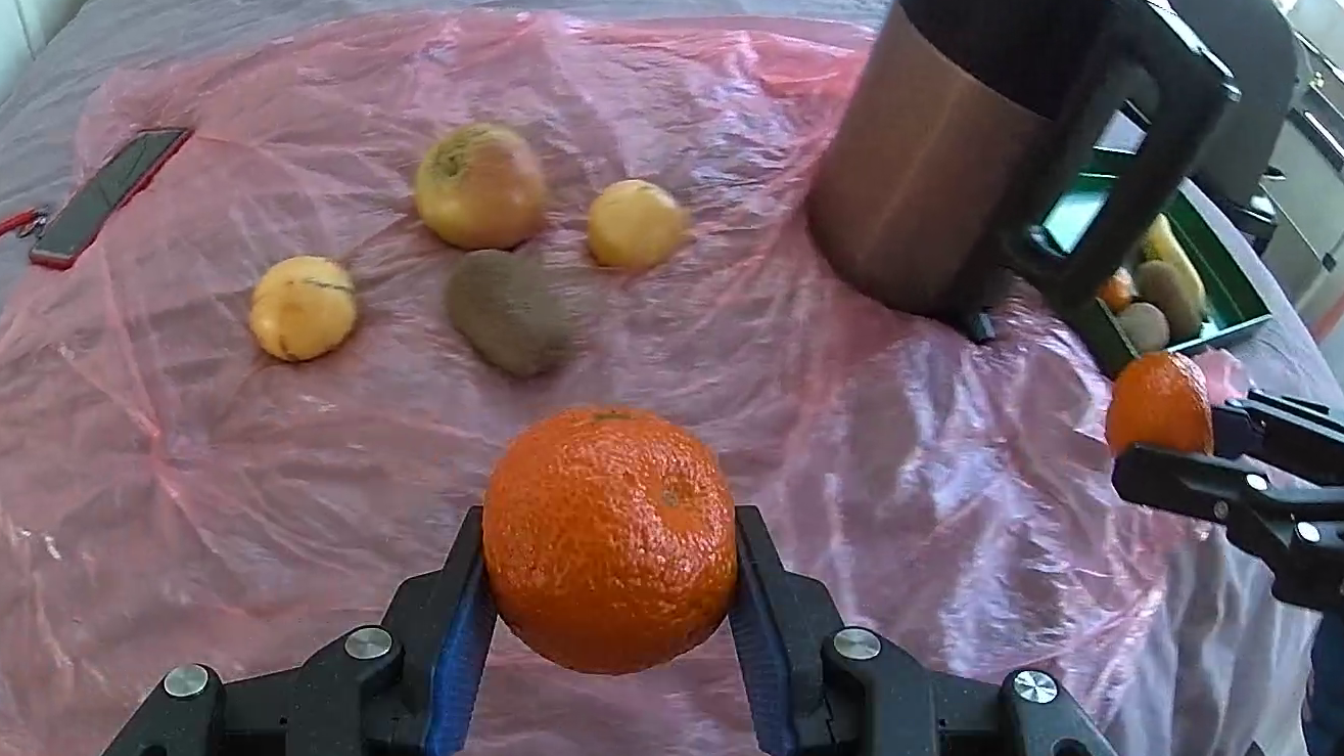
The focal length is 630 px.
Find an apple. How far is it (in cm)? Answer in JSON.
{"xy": [479, 184], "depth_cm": 31.3}
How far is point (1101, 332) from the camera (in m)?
0.308
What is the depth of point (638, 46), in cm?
44.8
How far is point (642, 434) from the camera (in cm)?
10.4
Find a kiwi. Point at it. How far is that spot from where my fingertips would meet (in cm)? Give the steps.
Where the fingertips would meet: pixel (605, 526), depth ≈ 13.1 cm
Kiwi: pixel (510, 312), depth ≈ 27.7 cm
Forward = object depth − fingertip depth = 27.7 − 13.1 = 14.6 cm
Right of the fingertips ≈ -4.3 cm
Down from the fingertips ≈ -5.7 cm
Straight-line distance = √(forward² + right² + down²) = √(14.6² + (-4.3)² + (-5.7)²) = 16.3 cm
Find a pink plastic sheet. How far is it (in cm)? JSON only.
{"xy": [196, 471], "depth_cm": 23.2}
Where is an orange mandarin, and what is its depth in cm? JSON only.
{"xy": [610, 537], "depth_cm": 8.9}
